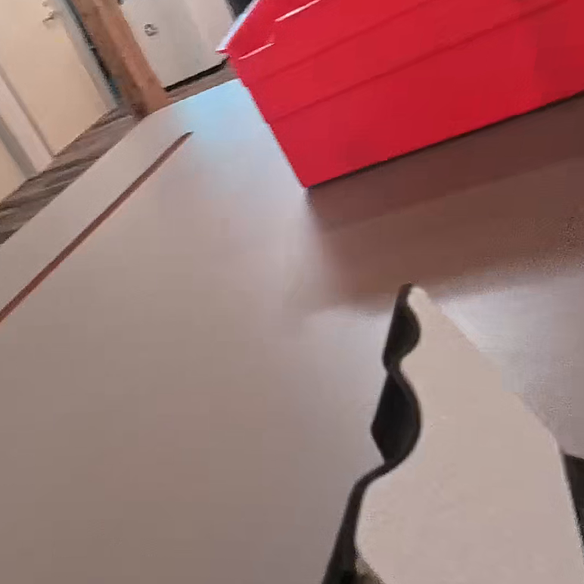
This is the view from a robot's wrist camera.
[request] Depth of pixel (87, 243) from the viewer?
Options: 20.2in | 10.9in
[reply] 20.2in
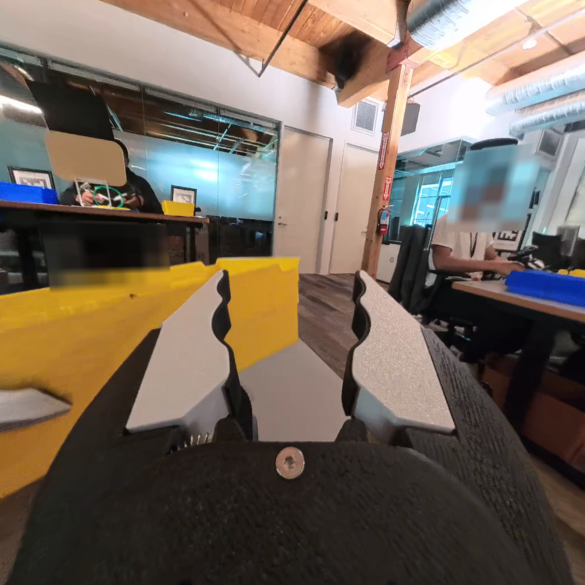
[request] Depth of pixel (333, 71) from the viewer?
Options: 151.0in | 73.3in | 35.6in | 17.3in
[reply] 151.0in
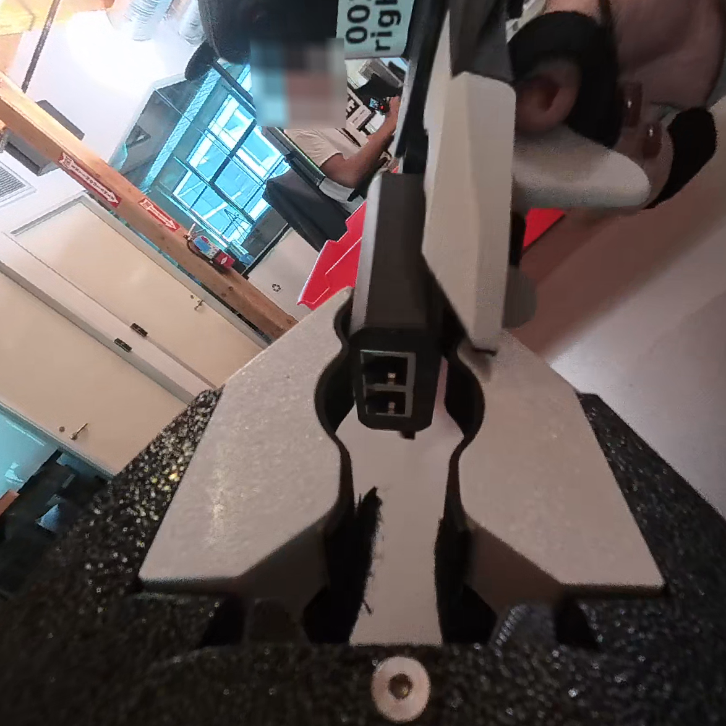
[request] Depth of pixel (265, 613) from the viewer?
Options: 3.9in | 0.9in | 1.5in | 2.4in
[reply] 2.4in
